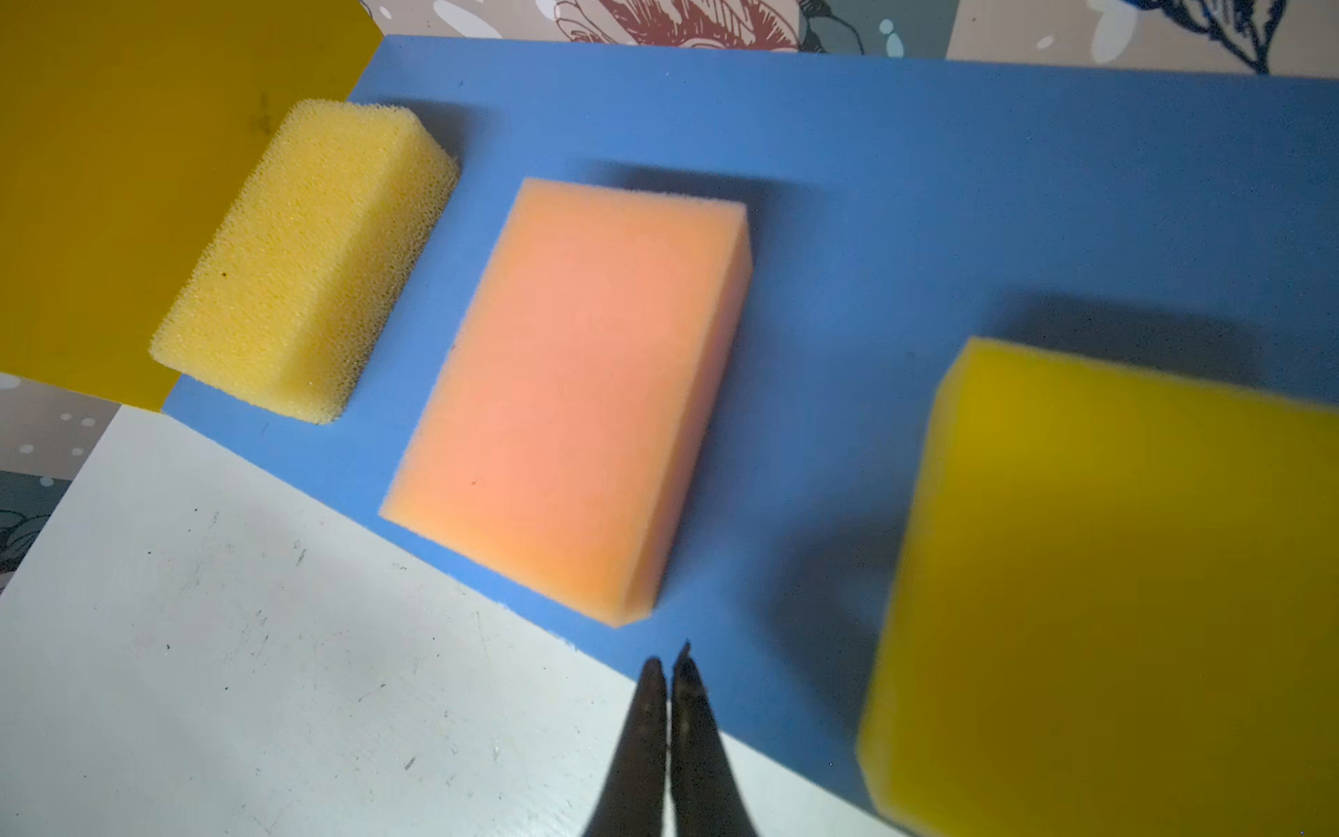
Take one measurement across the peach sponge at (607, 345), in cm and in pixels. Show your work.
Real size ≈ 9.9 cm
Edge pixels: (509, 577), (671, 197)
Apparent size = sqrt((671 - 509)^2 + (577 - 197)^2) = 413 px
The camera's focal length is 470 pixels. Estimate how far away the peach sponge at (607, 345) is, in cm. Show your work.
Depth = focal length * real size / apparent size = 470 * 9.9 / 413 = 11.3 cm
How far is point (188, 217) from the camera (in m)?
0.194
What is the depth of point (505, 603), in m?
0.138
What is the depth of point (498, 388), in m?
0.124
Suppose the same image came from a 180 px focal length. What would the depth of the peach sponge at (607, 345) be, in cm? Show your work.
Depth = focal length * real size / apparent size = 180 * 9.9 / 413 = 4.3 cm
